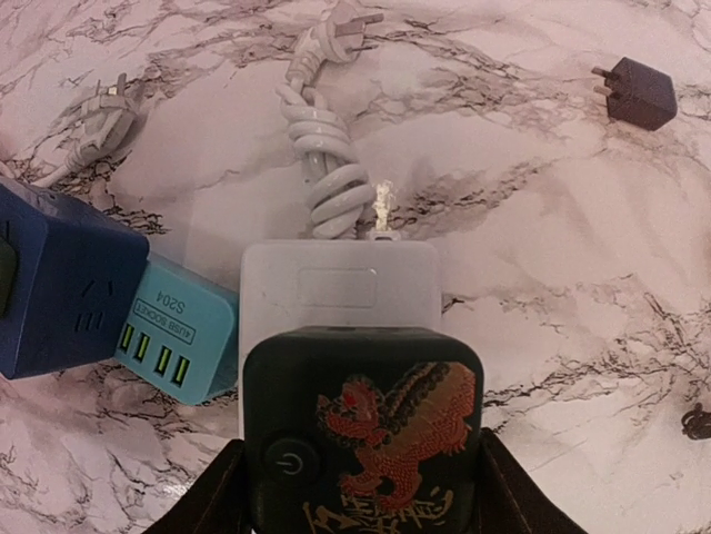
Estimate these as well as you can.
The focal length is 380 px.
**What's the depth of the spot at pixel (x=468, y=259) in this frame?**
169 mm from the camera.

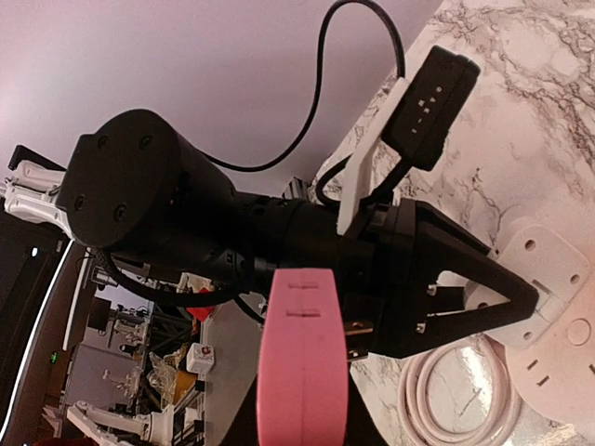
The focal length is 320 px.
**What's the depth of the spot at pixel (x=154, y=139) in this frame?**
106 mm from the camera.

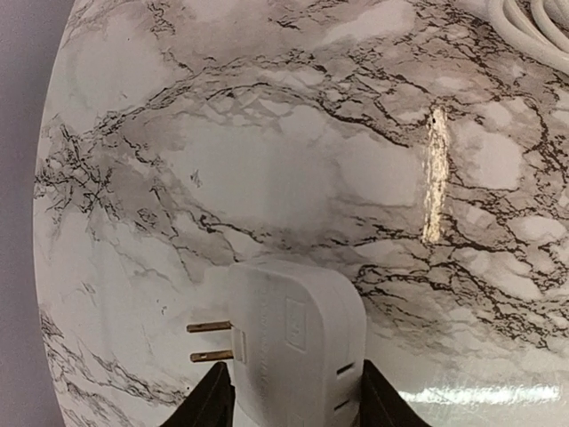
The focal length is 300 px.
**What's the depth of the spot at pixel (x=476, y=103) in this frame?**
92 mm from the camera.

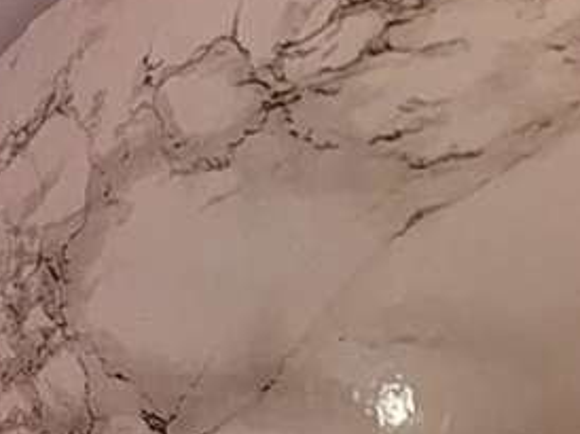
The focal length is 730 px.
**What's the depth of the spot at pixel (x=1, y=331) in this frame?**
305 mm from the camera.

